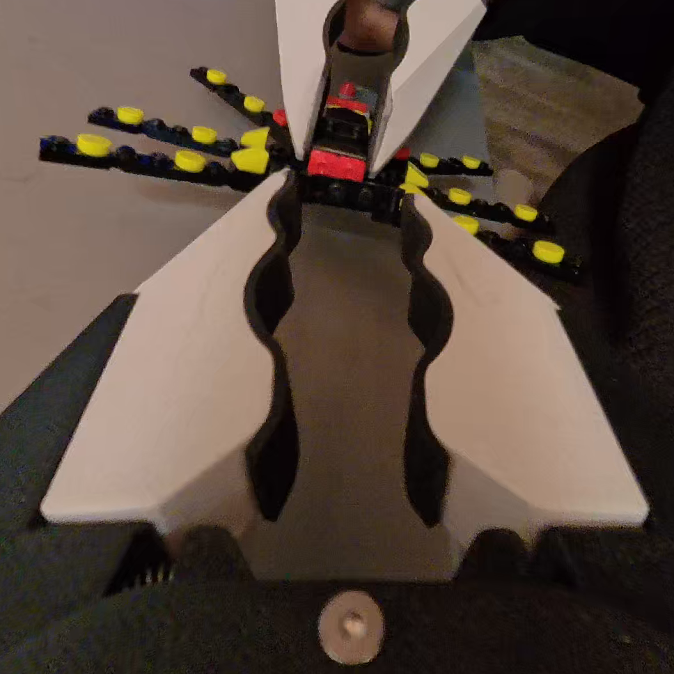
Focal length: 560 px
| z offset the surface at (292,560) from the surface at (61,361) | 80 millimetres |
| nearest to cam (the surface at (61,48)|the surface at (470,80)) | the surface at (61,48) |
| further back: the surface at (188,117) or the surface at (557,579) | the surface at (188,117) |
| the surface at (140,355) range from camera | 86 millimetres |
| dist the surface at (188,117) to the surface at (61,361) | 179 millimetres |
